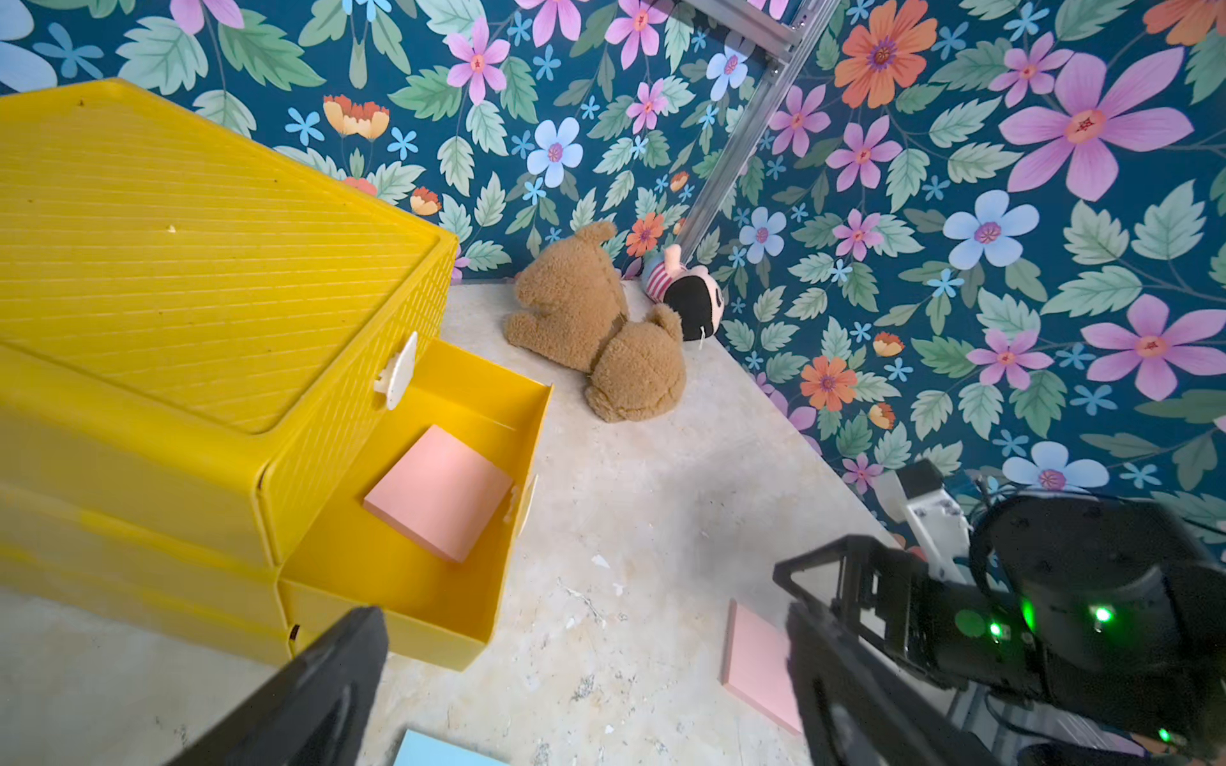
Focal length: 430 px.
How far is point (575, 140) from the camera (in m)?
0.599
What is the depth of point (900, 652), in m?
0.276
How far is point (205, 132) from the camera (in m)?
0.241
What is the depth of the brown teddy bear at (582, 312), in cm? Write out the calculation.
Physical size ≈ 22.4 cm
Endpoints: (541, 254), (655, 415)
Apparent size = √((655 - 541)² + (415 - 254)²) = 197 px
Depth = focal length · physical size / apparent size = 430 · 22.4 / 197 = 48.9 cm
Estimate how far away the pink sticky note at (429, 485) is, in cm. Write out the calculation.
Physical size ≈ 7.5 cm
Endpoints: (395, 463), (486, 524)
Apparent size = √((486 - 395)² + (524 - 463)²) = 110 px
Depth = focal length · physical size / apparent size = 430 · 7.5 / 110 = 29.3 cm
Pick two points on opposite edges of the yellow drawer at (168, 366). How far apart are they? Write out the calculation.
Physical size ≈ 19.8 cm
Endpoints: (118, 518), (244, 138)
Apparent size = √((244 - 118)² + (518 - 138)²) = 400 px
